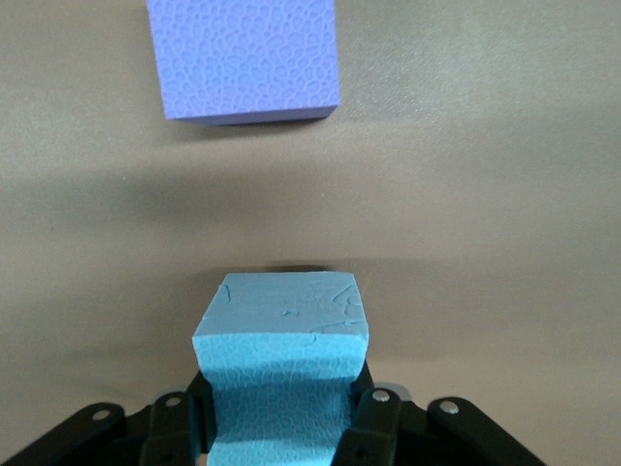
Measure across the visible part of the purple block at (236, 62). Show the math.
Real size ≈ 5.6 cm
Opposite edges: (156, 62), (337, 62)
Apparent size = 337 - 156 = 181 px
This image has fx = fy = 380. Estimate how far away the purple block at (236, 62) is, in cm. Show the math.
Distance from the camera = focal length × real size / apparent size = 380 × 5.6 / 181 = 11.8 cm
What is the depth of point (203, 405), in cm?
13.0
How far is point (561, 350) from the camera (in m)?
0.213
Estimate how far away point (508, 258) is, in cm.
19.9
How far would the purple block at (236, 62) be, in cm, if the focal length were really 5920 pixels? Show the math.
Distance from the camera = focal length × real size / apparent size = 5920 × 5.6 / 181 = 183.2 cm
